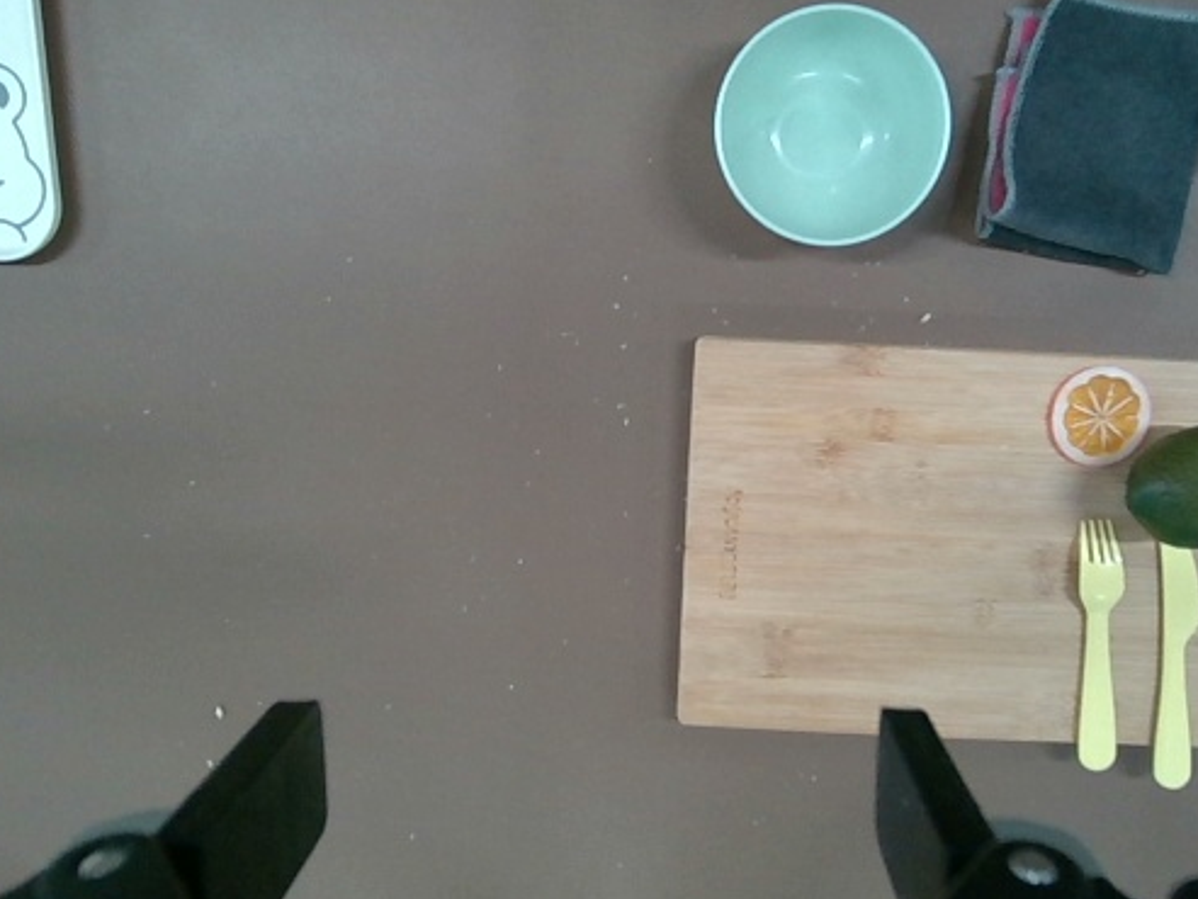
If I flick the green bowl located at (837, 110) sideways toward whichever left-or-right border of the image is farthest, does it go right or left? left
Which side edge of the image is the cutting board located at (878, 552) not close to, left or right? left
